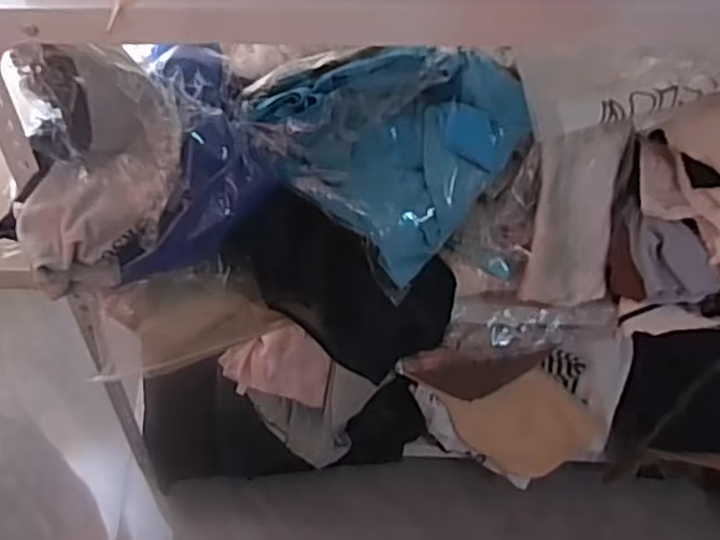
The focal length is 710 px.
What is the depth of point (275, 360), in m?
1.237
